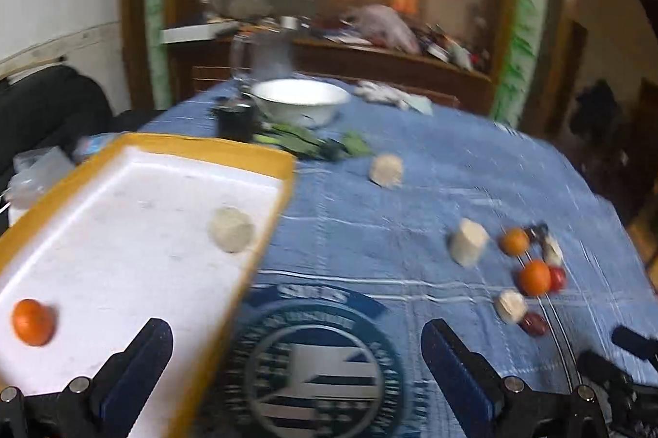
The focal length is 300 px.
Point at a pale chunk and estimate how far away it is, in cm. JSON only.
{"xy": [231, 230], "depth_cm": 22.7}
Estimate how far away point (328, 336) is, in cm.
19.5
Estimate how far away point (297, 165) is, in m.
0.352
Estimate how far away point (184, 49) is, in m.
0.942
